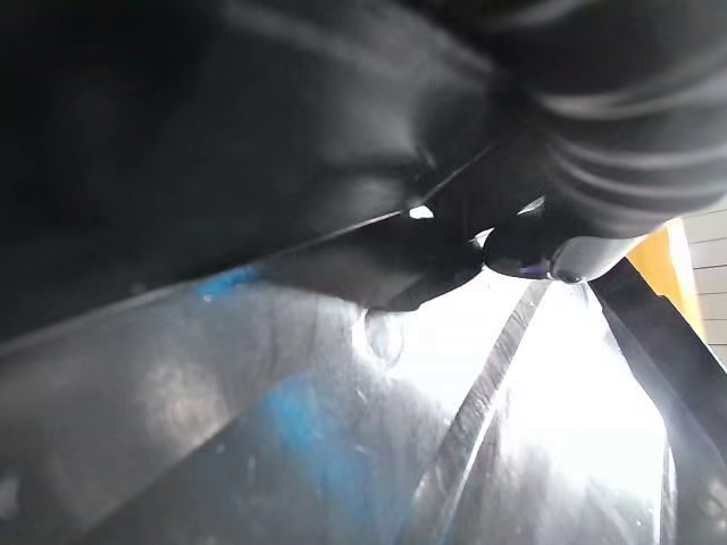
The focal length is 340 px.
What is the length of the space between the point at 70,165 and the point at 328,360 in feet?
0.204

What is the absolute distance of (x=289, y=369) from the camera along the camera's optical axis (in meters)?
0.082

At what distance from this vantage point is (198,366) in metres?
0.071

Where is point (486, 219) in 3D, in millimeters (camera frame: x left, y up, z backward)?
(-33, 19, -101)

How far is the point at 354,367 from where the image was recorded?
0.091m

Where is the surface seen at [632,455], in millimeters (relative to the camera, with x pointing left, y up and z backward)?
(-104, -69, -139)

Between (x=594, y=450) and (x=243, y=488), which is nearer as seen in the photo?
(x=243, y=488)

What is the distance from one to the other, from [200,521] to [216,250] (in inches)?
2.06

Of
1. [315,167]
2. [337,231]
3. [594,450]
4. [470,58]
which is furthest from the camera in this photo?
[594,450]

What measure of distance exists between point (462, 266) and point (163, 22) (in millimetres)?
91

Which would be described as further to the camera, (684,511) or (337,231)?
(684,511)

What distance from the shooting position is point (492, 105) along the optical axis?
0.066 m

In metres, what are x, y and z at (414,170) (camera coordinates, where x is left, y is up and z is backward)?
(-0.010, 0.029, -0.087)

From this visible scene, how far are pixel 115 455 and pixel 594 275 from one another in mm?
109

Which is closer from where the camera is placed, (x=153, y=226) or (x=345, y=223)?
(x=153, y=226)

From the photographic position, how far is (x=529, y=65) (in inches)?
1.86

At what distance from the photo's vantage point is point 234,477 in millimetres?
66

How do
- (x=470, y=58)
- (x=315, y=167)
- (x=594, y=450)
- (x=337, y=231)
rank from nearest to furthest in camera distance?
(x=470, y=58) < (x=315, y=167) < (x=337, y=231) < (x=594, y=450)

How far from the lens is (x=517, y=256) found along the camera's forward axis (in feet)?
0.322

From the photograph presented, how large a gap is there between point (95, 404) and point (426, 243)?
8.7cm

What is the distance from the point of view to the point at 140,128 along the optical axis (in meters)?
0.053

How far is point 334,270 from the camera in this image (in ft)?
0.310

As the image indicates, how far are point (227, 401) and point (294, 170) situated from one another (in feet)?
0.165
